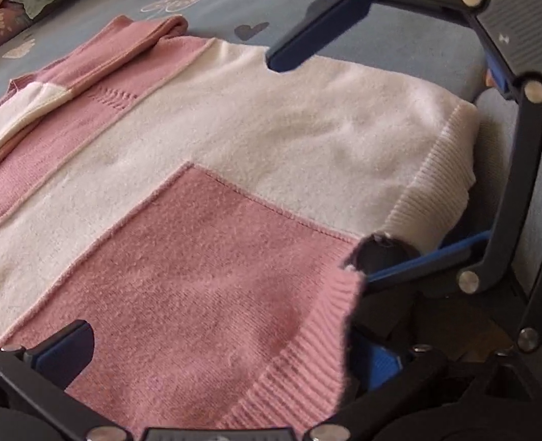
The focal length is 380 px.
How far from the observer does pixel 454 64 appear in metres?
0.268

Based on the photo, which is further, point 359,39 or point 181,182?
point 359,39

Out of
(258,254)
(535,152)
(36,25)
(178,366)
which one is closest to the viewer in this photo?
(535,152)

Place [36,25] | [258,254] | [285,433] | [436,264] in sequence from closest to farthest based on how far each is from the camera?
[285,433] → [436,264] → [258,254] → [36,25]

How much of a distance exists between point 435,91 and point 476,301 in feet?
0.577

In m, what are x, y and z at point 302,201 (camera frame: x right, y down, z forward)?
(0.016, -0.010, 0.201)

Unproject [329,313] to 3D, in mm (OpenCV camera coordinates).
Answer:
(23, 35, 141)

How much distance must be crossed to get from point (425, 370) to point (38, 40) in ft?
2.595

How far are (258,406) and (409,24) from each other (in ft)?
1.160

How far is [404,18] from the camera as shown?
33.1 cm

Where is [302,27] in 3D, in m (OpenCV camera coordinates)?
(0.015, -0.081, 0.146)

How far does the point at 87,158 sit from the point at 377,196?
20.5 centimetres

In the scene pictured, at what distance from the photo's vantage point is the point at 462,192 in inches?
7.42

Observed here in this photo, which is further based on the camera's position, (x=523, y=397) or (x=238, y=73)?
(x=238, y=73)

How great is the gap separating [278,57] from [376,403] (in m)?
0.140

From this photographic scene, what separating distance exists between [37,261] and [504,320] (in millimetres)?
239

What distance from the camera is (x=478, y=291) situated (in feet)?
0.339

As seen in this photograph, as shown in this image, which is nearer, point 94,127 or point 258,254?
point 258,254

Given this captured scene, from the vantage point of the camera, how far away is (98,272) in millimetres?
186

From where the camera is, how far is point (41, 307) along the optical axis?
0.176 meters

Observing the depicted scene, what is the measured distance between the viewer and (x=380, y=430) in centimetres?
6.5

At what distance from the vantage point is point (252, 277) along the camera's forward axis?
0.175 meters

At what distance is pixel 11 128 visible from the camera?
0.297 m
